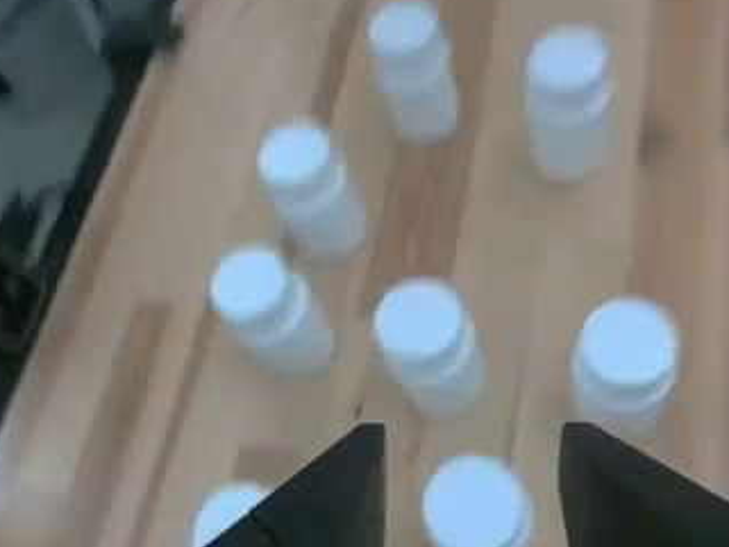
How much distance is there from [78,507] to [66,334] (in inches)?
4.00

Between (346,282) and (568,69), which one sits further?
(346,282)

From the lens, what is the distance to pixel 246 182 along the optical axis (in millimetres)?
447

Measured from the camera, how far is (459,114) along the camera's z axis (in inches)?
17.01

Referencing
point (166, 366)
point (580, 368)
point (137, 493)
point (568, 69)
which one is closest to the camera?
point (580, 368)

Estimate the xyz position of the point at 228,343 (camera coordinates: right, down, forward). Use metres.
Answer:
(-0.072, 0.038, 0.396)

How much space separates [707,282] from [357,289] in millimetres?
174

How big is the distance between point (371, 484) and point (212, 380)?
31.5 cm

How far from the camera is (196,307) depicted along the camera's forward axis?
0.413m

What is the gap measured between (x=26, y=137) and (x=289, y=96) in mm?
1568

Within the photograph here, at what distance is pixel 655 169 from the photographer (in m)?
0.384

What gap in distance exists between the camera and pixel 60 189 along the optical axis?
47.0 cm

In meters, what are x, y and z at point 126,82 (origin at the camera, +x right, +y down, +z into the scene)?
(-0.160, -0.127, 0.515)

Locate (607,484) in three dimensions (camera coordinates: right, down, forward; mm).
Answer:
(28, 24, 82)

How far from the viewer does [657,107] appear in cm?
40.1

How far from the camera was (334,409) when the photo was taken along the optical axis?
14.26 inches

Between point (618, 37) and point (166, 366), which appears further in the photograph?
point (618, 37)

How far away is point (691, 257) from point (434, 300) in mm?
144

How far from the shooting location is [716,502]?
2.91 inches

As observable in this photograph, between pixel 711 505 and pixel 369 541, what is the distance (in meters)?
0.037

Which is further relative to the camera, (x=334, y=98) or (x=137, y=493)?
(x=334, y=98)

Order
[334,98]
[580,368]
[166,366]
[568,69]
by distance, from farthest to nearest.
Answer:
[334,98]
[166,366]
[568,69]
[580,368]

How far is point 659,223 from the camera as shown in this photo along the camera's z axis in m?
0.368
